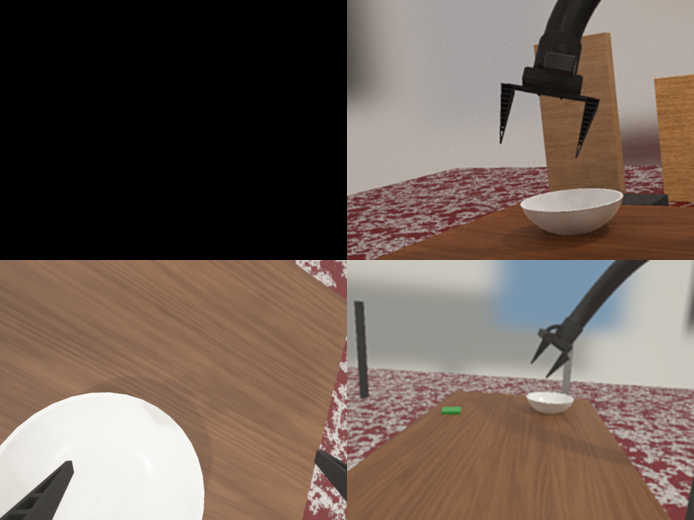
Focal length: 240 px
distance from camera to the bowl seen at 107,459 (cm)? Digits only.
20.2
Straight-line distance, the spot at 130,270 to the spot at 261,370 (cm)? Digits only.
18.1
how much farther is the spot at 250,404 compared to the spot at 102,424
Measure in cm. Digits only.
6.2
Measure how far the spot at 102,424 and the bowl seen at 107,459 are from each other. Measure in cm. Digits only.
3.2
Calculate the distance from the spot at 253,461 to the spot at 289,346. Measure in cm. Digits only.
14.9
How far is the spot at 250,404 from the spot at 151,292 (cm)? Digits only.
16.2
